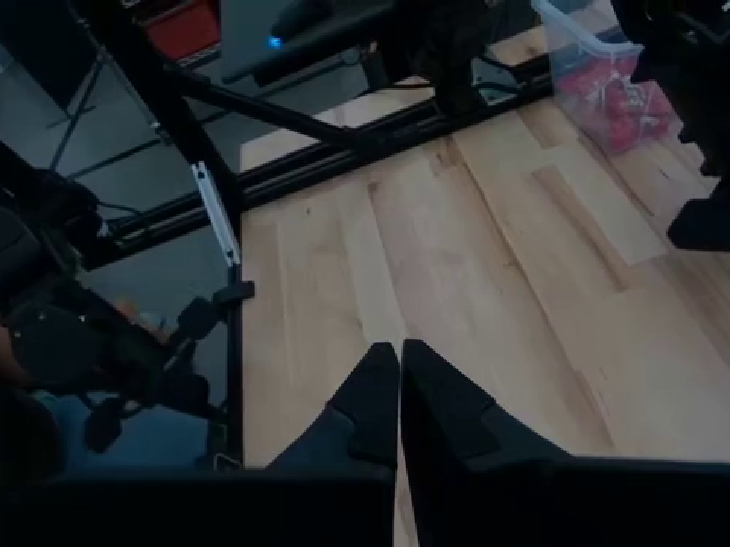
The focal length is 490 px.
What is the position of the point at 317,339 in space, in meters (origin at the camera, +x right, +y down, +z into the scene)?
(-0.055, 0.076, 0.564)

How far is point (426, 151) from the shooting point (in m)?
0.71

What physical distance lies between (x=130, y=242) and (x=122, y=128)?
2763 millimetres

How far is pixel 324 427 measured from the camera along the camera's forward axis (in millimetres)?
67

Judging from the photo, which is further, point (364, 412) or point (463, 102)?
point (463, 102)

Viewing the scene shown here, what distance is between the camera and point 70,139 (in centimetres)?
326.0

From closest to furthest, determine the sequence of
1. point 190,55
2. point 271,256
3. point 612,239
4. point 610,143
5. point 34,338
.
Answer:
point 34,338 < point 612,239 < point 610,143 < point 271,256 < point 190,55

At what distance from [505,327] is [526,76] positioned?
1.330 ft

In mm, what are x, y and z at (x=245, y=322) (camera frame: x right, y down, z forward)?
(-150, 62, 613)

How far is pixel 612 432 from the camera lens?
0.41 m

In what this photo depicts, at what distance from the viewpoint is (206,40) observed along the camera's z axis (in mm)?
2516

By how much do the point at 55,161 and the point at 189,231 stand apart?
2918mm

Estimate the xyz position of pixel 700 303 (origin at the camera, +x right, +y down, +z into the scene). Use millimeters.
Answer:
(303, 27, 459)

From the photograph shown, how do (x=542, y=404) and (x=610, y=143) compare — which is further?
(x=610, y=143)

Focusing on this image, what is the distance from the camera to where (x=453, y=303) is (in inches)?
21.19

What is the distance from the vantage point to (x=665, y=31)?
0.37m

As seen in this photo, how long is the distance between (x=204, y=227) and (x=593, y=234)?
54.9 cm

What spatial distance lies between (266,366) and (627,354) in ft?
1.20

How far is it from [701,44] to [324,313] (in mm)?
419

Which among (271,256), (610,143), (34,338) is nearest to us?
(34,338)

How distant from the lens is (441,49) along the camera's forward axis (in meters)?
0.63

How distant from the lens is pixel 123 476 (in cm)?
3.5

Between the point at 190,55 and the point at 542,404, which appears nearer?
the point at 542,404
